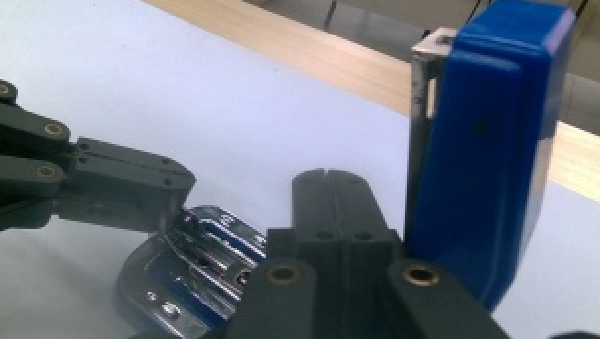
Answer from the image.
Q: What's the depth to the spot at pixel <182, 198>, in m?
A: About 0.147 metres
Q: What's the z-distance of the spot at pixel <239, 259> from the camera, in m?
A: About 0.160 metres
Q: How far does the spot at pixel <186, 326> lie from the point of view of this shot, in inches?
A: About 5.7 inches
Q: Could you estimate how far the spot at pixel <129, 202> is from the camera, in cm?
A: About 13.9 centimetres
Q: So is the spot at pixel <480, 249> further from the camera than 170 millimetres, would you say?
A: No
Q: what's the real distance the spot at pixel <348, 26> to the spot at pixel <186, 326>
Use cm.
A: About 184.4 centimetres
